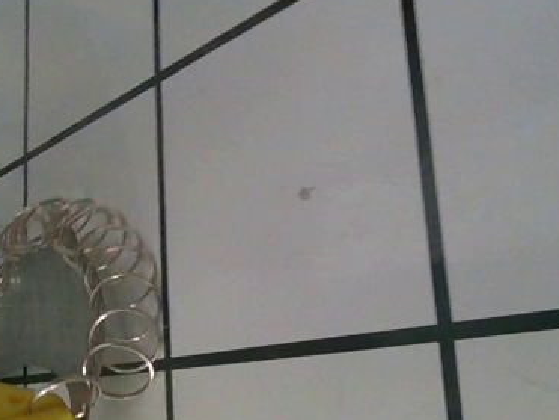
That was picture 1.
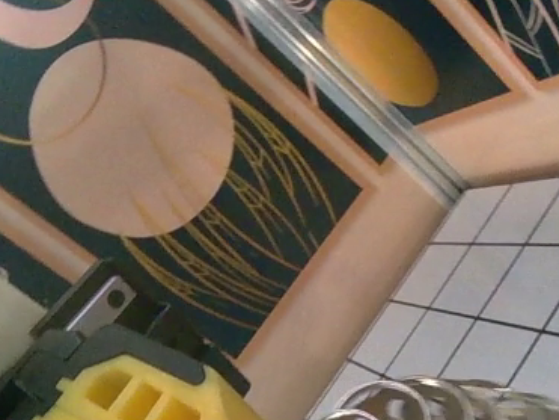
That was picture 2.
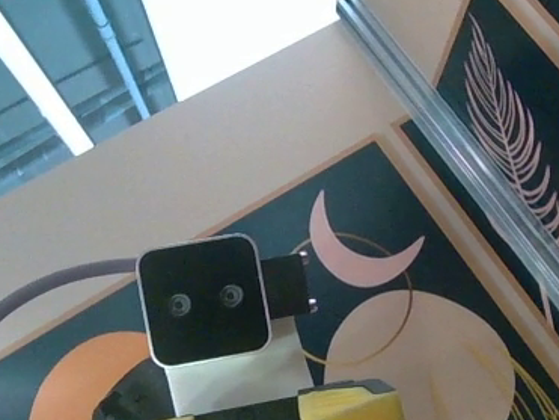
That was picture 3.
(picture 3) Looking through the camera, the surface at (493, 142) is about 811 mm away.
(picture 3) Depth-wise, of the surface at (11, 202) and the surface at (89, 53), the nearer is the surface at (11, 202).
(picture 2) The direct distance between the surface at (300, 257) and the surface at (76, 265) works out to 299 mm.
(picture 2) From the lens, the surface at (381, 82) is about 830 mm away.
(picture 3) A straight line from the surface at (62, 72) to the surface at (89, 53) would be 176 mm long.
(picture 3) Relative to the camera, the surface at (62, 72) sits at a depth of 3170 mm.
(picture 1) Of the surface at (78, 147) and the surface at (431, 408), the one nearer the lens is the surface at (431, 408).
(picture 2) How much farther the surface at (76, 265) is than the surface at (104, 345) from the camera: 609 mm.
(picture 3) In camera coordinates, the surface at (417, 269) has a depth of 817 mm.
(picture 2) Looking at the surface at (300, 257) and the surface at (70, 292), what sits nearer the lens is the surface at (70, 292).
